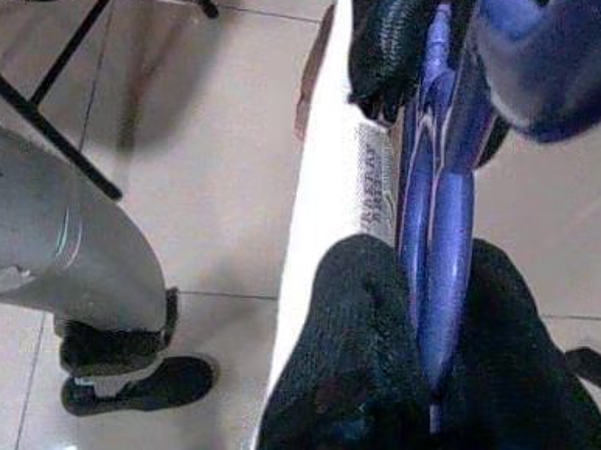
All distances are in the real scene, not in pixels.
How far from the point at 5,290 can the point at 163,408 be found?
1.673 ft

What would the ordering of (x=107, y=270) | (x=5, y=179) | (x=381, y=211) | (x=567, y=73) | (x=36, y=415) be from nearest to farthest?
(x=567, y=73)
(x=381, y=211)
(x=5, y=179)
(x=107, y=270)
(x=36, y=415)

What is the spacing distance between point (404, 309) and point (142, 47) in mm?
1157

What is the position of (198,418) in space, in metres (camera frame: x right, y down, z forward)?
(-0.137, 0.262, 0.861)

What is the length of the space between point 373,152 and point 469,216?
0.05 meters

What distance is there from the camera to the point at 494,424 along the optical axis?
5.8 cm

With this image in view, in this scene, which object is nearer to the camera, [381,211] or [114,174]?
[381,211]

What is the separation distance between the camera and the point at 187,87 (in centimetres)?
111.3

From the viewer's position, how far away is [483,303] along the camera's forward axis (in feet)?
0.23

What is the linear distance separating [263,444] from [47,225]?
358 mm

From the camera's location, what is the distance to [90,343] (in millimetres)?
544

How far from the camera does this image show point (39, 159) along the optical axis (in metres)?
0.40

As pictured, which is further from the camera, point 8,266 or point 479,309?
point 8,266

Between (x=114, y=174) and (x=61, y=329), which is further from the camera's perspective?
(x=114, y=174)

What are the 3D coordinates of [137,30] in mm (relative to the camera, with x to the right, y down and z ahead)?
(-291, -351, 1153)

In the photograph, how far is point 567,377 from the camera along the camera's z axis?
63 mm

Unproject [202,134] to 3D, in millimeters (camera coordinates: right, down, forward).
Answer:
(-162, -153, 1070)

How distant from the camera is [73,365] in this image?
0.55 metres

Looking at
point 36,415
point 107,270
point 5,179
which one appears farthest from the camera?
point 36,415

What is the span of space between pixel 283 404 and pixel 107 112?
1.07 metres

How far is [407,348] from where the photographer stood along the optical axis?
63mm

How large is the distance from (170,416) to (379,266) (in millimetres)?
847

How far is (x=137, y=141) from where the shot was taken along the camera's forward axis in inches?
41.26
